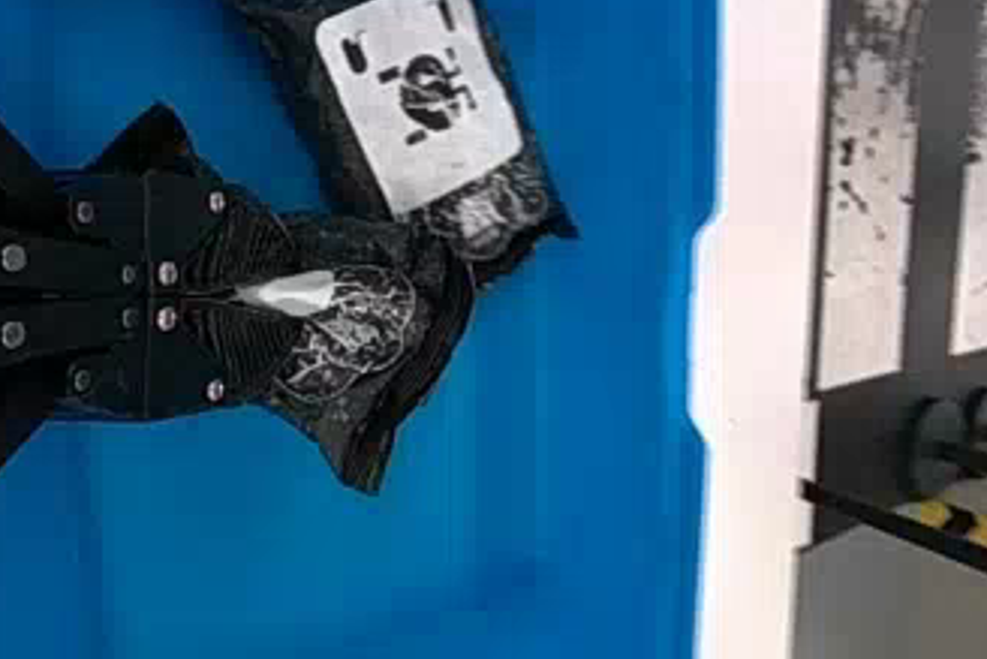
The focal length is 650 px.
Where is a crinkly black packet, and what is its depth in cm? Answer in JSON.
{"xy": [368, 25], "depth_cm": 20.2}
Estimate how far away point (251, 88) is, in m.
0.228
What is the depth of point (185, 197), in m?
0.140
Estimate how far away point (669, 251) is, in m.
0.241
